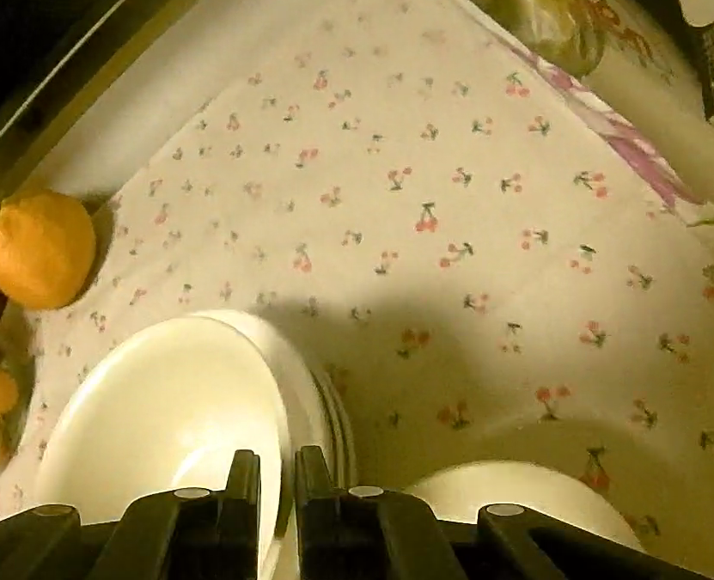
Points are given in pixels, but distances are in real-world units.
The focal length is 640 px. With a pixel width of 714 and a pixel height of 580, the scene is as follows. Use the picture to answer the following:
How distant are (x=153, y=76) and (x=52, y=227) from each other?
14.5 centimetres

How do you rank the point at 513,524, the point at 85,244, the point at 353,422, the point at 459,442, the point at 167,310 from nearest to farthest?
the point at 513,524, the point at 459,442, the point at 353,422, the point at 167,310, the point at 85,244

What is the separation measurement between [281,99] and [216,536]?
390 mm

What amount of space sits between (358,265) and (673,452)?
18.4 centimetres

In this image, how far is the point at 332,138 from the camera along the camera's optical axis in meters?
0.393

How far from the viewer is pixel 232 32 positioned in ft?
1.554

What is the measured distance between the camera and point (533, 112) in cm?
31.0

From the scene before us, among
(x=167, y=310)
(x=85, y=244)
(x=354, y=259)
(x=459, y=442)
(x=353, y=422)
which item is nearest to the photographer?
(x=459, y=442)

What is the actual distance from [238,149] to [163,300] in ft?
0.391

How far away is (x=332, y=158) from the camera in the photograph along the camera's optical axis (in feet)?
1.257

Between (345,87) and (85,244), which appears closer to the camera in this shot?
(345,87)

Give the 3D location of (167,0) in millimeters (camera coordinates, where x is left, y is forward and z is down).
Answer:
(137, 436, -220)

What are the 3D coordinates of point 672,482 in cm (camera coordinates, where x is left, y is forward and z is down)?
(-11.7, 20.9, 6.8)

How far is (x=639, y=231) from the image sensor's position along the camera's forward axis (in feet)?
0.836

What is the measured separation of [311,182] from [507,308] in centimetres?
15.7

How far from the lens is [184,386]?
0.603 feet

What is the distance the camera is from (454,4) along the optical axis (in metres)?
0.382

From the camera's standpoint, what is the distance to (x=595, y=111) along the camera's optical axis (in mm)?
309

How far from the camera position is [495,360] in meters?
0.271

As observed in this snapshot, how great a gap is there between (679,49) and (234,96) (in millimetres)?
412

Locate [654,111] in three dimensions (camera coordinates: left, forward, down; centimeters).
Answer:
(-32.4, 62.3, -19.1)

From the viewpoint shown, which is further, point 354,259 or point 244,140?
point 244,140

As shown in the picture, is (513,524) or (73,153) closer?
(513,524)
